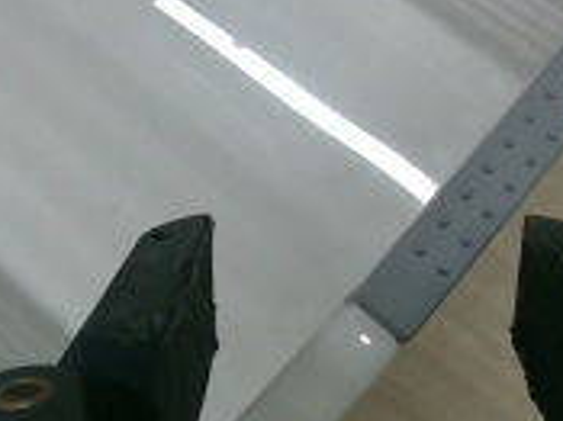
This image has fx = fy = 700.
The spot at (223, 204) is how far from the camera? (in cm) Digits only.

19.7

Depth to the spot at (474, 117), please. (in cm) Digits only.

20.4

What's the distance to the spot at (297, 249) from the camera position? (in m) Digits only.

0.192

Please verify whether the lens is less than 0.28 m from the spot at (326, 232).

yes

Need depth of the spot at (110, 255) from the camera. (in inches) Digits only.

7.6

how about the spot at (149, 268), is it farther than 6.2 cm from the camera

yes

